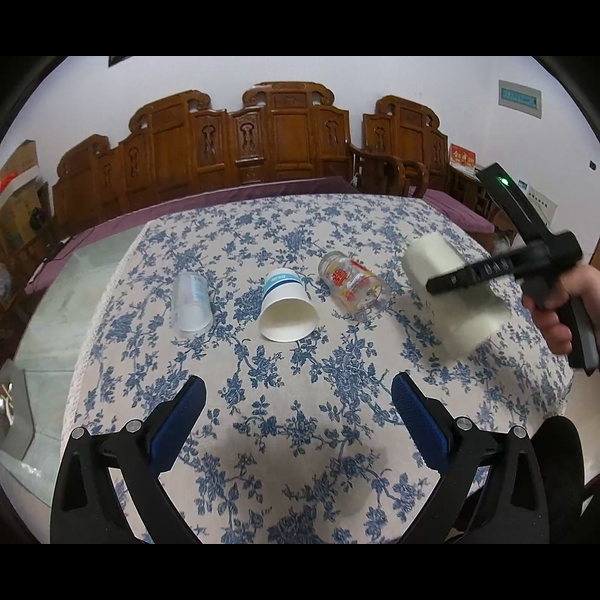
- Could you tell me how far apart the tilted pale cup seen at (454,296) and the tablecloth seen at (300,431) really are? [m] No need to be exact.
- It comes to 0.21 meters.
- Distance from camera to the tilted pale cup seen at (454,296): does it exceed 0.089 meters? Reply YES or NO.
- YES.
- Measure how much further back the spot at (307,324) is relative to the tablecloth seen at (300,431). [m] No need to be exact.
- My estimate is 0.07 meters.
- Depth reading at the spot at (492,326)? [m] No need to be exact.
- Somewhere near 0.16 meters.
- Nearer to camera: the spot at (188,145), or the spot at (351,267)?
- The spot at (351,267).
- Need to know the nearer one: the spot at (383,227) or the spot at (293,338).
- The spot at (293,338), I think.
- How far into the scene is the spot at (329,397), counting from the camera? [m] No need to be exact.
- Depth: 0.24 meters.
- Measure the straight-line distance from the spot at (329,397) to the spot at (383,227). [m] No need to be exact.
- About 0.45 meters apart.
